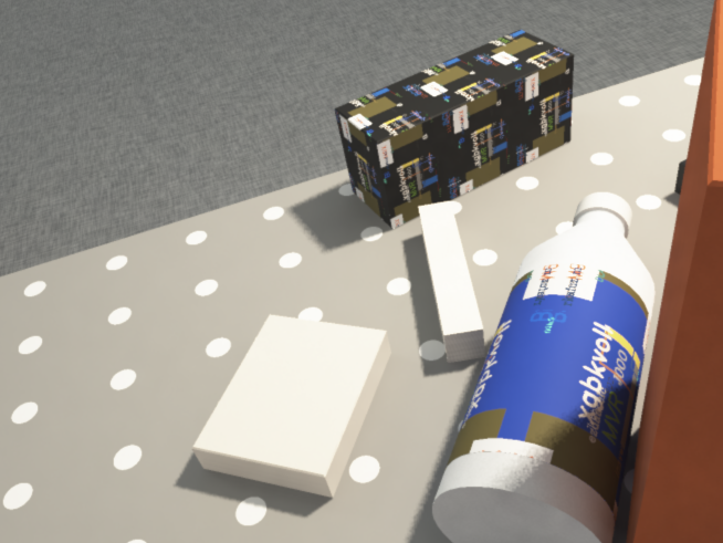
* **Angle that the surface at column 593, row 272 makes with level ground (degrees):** 11°
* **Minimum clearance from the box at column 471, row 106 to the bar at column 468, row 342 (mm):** 16 millimetres
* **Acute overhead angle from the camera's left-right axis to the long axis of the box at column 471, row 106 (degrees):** 29°
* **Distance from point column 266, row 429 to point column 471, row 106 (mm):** 237 millimetres
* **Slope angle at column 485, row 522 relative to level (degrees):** 90°
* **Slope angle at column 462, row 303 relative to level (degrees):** 0°
